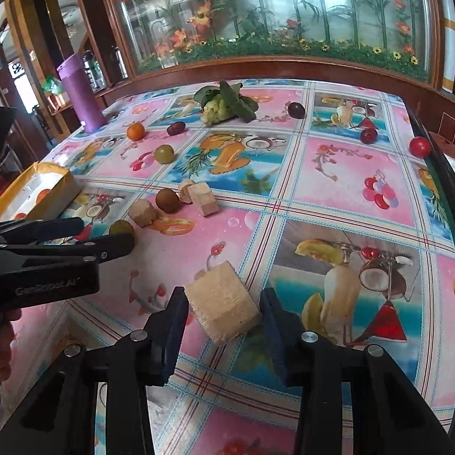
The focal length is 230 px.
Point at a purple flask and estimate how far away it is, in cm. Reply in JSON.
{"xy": [72, 73], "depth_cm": 34.2}
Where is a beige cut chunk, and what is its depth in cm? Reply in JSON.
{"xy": [224, 306], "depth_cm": 10.6}
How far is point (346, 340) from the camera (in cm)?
11.4
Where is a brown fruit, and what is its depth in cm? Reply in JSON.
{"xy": [166, 200], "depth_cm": 19.8}
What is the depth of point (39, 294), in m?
0.083
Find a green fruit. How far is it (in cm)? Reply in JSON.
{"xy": [164, 155], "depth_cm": 25.9}
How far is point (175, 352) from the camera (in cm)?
8.3
